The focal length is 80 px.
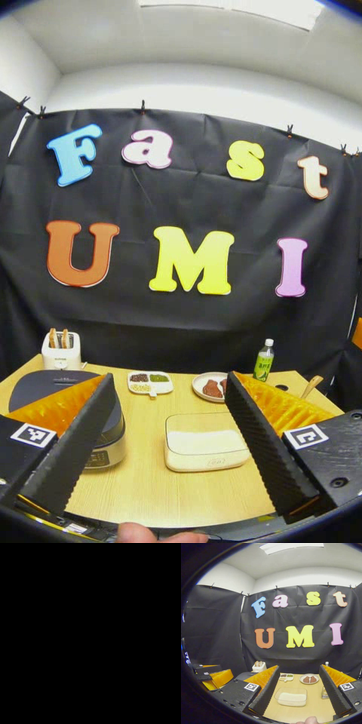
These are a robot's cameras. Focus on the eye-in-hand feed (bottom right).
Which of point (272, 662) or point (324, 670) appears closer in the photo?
point (324, 670)

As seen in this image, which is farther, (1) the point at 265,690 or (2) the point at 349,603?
(2) the point at 349,603

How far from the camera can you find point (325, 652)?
30.83 inches

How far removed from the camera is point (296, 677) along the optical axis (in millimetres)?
749

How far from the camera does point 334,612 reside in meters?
0.772

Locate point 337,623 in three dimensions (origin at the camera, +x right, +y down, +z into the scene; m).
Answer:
(0.804, -0.160, 0.739)

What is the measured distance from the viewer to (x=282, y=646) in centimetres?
103.7

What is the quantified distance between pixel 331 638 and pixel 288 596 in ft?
2.913

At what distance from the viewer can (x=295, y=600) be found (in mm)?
1006

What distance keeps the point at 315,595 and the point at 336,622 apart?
1.707ft

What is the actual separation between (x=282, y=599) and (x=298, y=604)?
248mm

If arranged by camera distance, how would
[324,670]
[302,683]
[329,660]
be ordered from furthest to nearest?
[329,660] > [302,683] > [324,670]

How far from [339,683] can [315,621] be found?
100.4 cm

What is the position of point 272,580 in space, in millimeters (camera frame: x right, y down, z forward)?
(-111, -1324, 1465)

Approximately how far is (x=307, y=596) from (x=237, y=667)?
5.142 ft

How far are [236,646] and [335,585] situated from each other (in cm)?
196.7

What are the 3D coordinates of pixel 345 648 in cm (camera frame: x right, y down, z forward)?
(88.9, 21.0, 66.4)

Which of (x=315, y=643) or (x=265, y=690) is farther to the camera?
(x=315, y=643)

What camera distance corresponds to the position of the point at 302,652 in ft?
3.013

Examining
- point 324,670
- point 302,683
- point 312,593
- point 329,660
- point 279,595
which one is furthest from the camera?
point 279,595

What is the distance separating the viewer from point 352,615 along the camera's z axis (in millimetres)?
632

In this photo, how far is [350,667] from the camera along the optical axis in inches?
22.48

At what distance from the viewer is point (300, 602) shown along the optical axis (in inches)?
38.58
